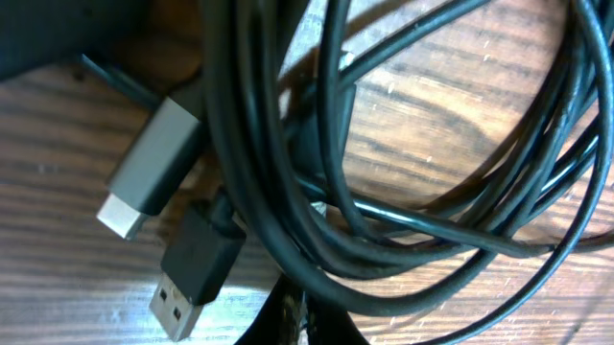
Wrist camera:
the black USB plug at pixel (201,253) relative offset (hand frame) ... 2.2cm left; 2.7cm up; 1.8cm back.
